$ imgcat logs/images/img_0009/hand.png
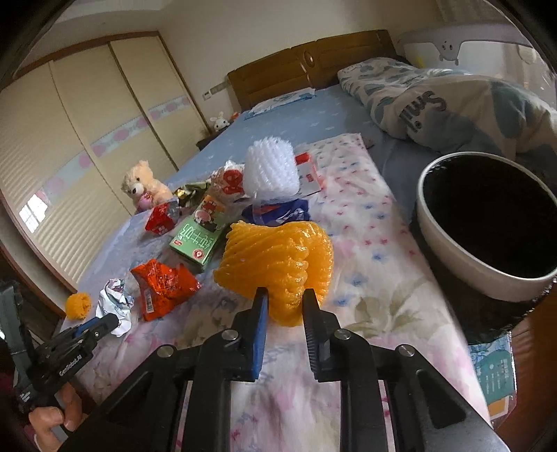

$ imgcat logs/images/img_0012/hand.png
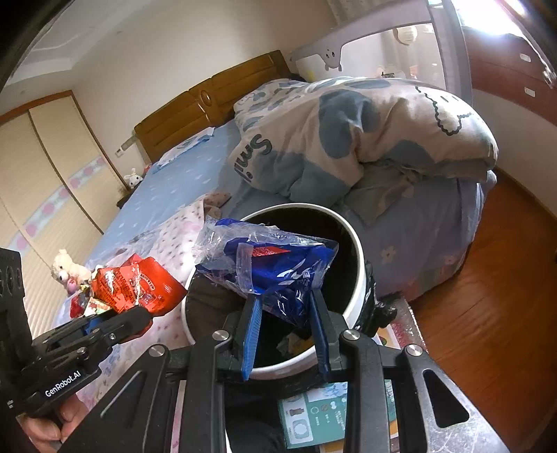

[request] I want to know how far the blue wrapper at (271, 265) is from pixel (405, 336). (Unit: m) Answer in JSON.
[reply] {"result_m": 0.48}
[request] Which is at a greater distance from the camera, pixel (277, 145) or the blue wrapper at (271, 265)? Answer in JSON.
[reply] {"result": "pixel (277, 145)"}
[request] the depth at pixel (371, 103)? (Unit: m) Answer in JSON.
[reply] {"result_m": 0.27}
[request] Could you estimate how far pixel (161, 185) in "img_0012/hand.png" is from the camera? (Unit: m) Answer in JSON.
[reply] {"result_m": 1.15}
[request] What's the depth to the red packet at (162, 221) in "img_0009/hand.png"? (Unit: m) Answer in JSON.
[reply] {"result_m": 0.38}
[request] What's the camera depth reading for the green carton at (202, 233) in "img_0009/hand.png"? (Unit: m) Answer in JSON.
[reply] {"result_m": 0.24}
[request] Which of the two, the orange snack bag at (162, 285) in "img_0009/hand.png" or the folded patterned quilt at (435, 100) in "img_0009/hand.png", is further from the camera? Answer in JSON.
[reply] {"result": "folded patterned quilt"}
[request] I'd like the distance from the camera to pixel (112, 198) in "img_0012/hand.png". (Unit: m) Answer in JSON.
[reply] {"result_m": 1.89}
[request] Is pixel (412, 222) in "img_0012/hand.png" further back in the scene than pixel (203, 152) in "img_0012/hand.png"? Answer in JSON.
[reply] {"result": false}
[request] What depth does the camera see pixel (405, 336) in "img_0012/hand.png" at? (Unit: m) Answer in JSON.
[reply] {"result_m": 0.42}
